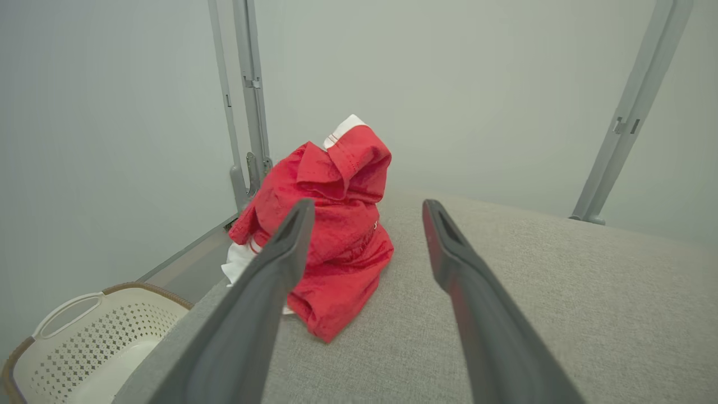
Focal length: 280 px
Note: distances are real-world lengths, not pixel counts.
### distance from the spot at pixel <275, 256> to the spot at pixel <495, 212>?
443 mm.

### What's the camera's distance to the spot at pixel <68, 83>?
430 mm.

### Please report the distance between the lens and the spot at pixel <275, 256>.
78 mm.

### does the camera sit more than 700 mm from the spot at pixel <633, 272>
(Y/N)
N.

### Could you estimate how far the spot at pixel <129, 129> is from the camera?
546 mm.

### Tell me if the spot at pixel <352, 311> is beyond 100 mm from the camera. (Y/N)
Y.

### Work out which of the spot at pixel <286, 46> and the spot at pixel <495, 212> is closer to the camera.
The spot at pixel <495, 212>.

